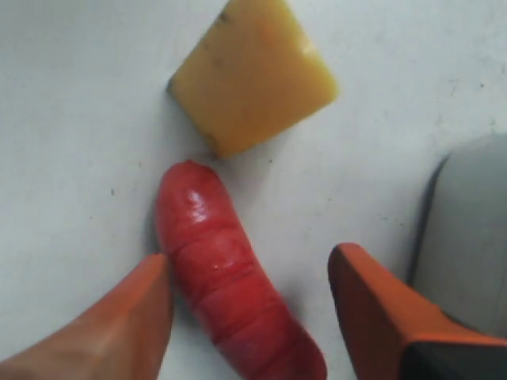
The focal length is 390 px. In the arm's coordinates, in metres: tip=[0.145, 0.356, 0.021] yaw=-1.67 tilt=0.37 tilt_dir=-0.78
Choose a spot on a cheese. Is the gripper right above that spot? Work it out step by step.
Cheese: at (252, 75)
Going straight down, the gripper lands at: (257, 283)
Error right in the picture ≈ -0.007 m
Error up in the picture ≈ 0.060 m
Picture right, in the arm's axes = (cos(yaw), sin(yaw)) = (cos(-1.67), sin(-1.67)) = (-0.099, -0.995)
Picture up, in the arm's axes = (-sin(yaw), cos(yaw)) = (0.995, -0.099)
Move = error right × picture right + error up × picture up = -0.007 × (-0.099, -0.995) + 0.060 × (0.995, -0.099) = (0.060, 0.001) m
Target = tip + move = (0.145, 0.356) + (0.060, 0.001) = (0.205, 0.357) m
Distance to move = √(0.060² + 0.001²) = 0.060 m
Lined up (within 0.02 m)? 0.060 ≥ 0.02, so no
